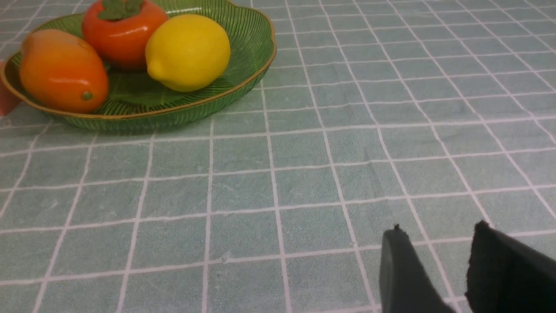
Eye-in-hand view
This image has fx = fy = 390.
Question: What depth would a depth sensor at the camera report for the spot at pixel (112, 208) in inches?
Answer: Close to 11.1 in.

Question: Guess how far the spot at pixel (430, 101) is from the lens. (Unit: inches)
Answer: That's 14.9 in.

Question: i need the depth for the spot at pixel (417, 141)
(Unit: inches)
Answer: About 13.2 in from the camera.

